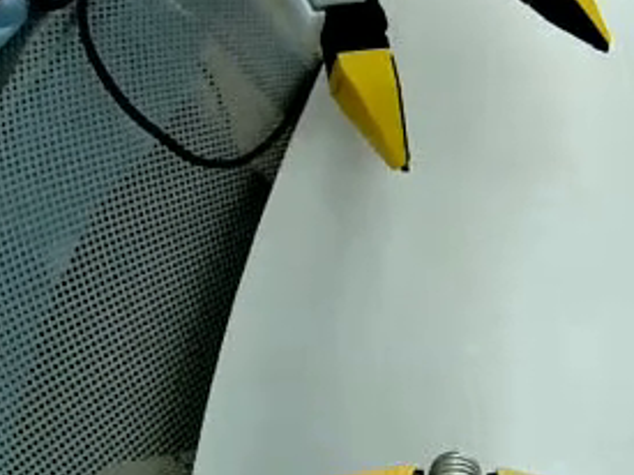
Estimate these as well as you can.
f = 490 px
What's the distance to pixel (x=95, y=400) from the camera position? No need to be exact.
Somewhere near 22 cm.
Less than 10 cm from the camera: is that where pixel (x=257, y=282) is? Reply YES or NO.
NO
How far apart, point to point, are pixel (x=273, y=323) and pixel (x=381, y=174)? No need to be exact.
It comes to 10 cm.
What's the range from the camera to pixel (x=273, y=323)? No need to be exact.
Its depth is about 23 cm.
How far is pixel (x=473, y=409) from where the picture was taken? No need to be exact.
Roughly 19 cm.
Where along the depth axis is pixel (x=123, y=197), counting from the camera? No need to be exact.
24 cm from the camera.
